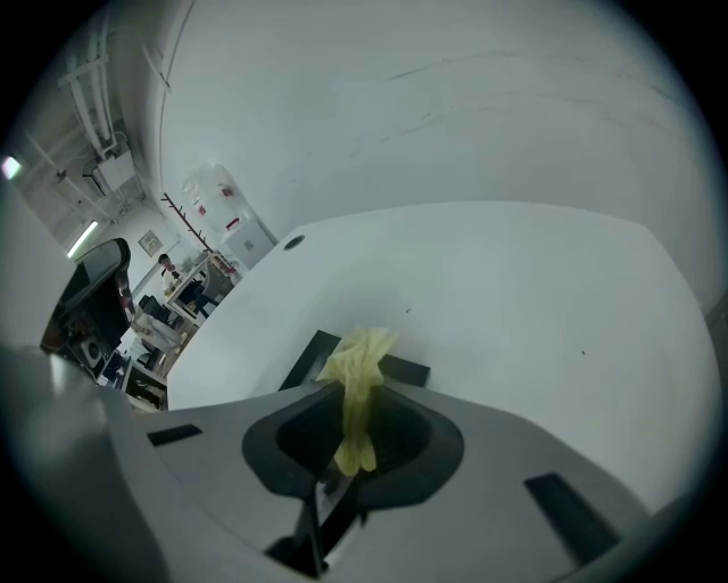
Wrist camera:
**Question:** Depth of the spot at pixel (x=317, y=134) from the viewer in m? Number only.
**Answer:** 0.494

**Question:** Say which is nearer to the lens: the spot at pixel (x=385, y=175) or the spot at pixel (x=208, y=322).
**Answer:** spot at pixel (x=208, y=322)

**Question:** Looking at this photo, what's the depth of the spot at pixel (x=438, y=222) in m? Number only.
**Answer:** 0.257

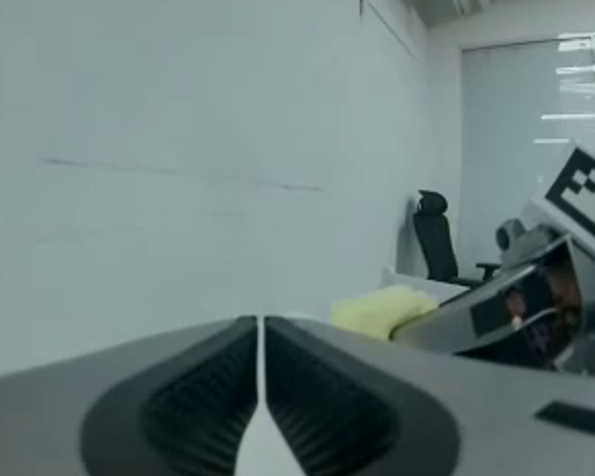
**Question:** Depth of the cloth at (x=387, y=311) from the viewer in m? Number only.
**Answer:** 0.213

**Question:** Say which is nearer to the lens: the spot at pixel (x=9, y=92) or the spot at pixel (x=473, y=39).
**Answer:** spot at pixel (x=9, y=92)

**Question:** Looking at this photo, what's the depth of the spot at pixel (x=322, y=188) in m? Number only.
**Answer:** 1.281

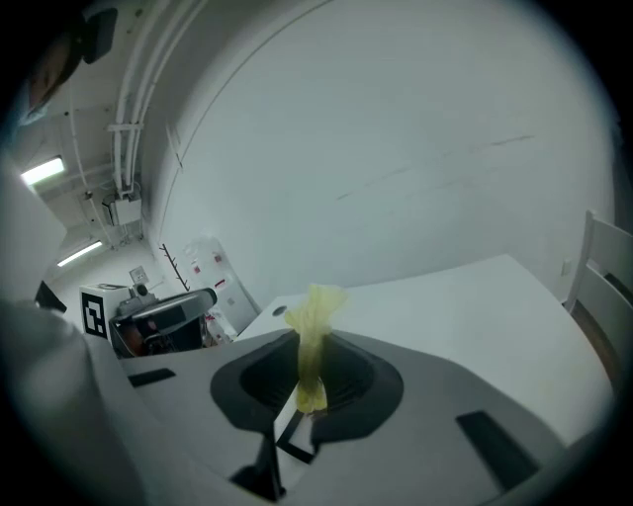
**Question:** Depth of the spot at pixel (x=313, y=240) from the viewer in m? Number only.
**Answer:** 0.809

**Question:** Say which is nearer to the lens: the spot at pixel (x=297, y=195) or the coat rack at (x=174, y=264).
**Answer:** spot at pixel (x=297, y=195)

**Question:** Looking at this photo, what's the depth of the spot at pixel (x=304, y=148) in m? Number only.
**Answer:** 0.633

